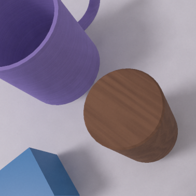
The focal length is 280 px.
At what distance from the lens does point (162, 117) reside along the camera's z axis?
161 millimetres

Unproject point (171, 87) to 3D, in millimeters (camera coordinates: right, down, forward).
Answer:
(64, -9, 241)

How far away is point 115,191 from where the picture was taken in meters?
0.23

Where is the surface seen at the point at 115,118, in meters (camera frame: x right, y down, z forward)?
(0.011, 0.012, 0.171)

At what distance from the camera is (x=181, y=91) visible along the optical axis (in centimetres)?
23.6

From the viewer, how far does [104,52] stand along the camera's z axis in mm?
277

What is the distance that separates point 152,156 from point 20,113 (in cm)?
14.7

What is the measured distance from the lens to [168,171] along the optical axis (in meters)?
0.22

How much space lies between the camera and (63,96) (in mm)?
257

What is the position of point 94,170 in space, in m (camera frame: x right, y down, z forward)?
(-0.003, 0.061, 0.243)

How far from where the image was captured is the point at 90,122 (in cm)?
17.6

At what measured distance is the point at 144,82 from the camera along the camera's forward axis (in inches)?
6.74

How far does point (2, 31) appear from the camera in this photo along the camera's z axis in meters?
0.26
